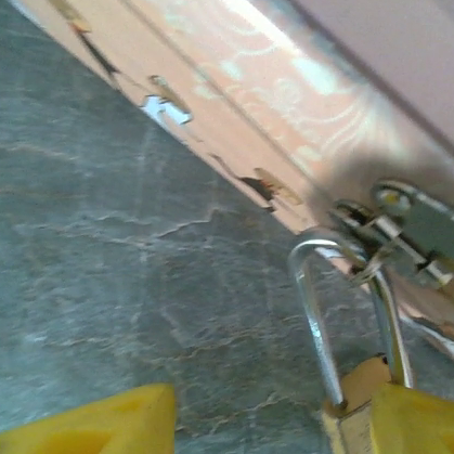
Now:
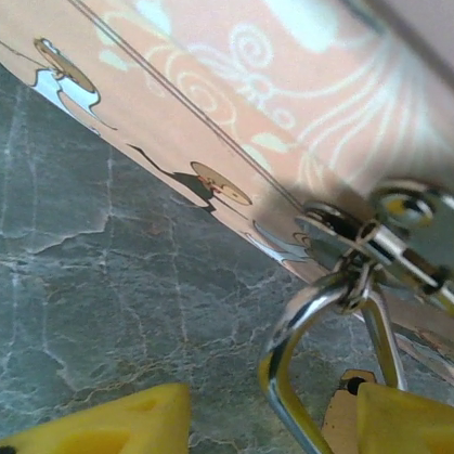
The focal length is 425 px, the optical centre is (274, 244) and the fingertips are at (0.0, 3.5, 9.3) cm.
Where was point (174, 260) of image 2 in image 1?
[264, 247]
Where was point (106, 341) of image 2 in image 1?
[209, 310]
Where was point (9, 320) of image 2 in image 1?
[138, 287]
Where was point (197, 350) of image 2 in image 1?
[281, 323]
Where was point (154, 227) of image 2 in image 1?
[248, 219]
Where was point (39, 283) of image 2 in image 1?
[161, 260]
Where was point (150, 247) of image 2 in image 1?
[244, 236]
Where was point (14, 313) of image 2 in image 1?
[142, 282]
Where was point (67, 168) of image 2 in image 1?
[184, 171]
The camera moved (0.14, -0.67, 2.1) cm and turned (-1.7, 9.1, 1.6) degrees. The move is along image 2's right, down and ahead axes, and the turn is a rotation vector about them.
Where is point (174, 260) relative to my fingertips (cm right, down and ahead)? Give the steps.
Same point in image 1: (264, 247)
Lens distortion: small
Corrected for the turn = (264, 247) rotated by (1.7, -9.1, -1.6) degrees = (196, 236)
Parallax in y = 236 - 260 = -24 px
Pixels from centre = 236 - 244 = -8 px
Depth = (focal length * move down - pixels from centre * move ahead) / parallax = (425 * (-0.67) - (-8) * 2.1) / (-24) = (-284.75 - (-16.8)) / (-24) = -267.95 / (-24) = 11.2 cm
Right of the camera = (x - centre x) * depth / focal length = (174 - 274) * 11.2 / 425 = -2.6 cm
Down from the camera = (y - centre y) * depth / focal length = (260 - 244) * 11.2 / 425 = 0.4 cm
Offset = (right, down, depth) - fingertips = (-2.6, 0.4, 11.2) - (0.0, 3.5, 9.3) = (-2.6, -3.1, 1.9) cm
Would closing now pinch that exact spot? no
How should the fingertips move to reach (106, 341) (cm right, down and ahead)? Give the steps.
Same point in image 1: (209, 310)
Lens distortion: small
Corrected for the turn = (209, 310) rotated by (1.7, -9.1, -1.6) degrees = (140, 302)
Parallax in y = 302 - 341 = -39 px
Pixels from centre = 302 - 244 = 58 px
Depth = (focal length * move down - pixels from centre * move ahead) / parallax = (425 * (-0.67) - 58 * 2.1) / (-39) = (-284.75 - 121.8) / (-39) = -406.55 / (-39) = 10.4 cm
Right of the camera = (x - centre x) * depth / focal length = (106 - 274) * 10.4 / 425 = -4.1 cm
Down from the camera = (y - centre y) * depth / focal length = (341 - 244) * 10.4 / 425 = 2.4 cm
Offset = (right, down, depth) - fingertips = (-4.1, 2.4, 10.4) - (0.0, 3.5, 9.3) = (-4.1, -1.1, 1.1) cm
Would closing now pinch that exact spot? maybe
